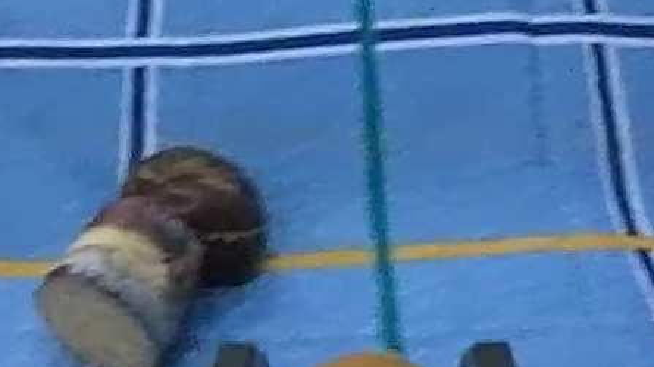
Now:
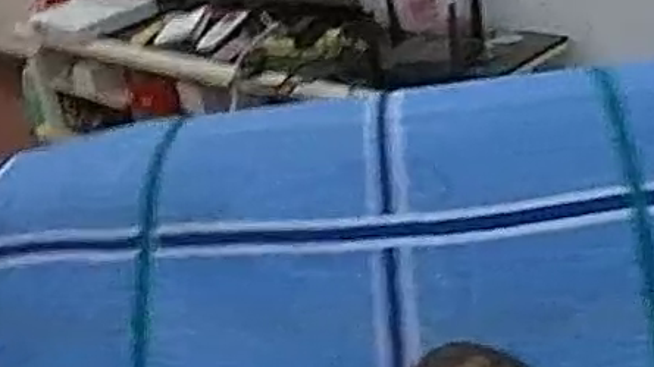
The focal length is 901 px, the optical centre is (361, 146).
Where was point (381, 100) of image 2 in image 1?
out of view
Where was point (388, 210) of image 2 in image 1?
[144, 33]
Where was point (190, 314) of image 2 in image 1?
out of view
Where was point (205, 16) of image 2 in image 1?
out of view
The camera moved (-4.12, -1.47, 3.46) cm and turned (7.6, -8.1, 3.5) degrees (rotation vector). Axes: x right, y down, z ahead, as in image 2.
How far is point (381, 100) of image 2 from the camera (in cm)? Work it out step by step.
In image 1: out of view, so can't triangulate
Depth by eye ~ 31.7 cm
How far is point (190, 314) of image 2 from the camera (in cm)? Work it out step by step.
In image 1: out of view, so can't triangulate
Depth by eye ~ 27.2 cm
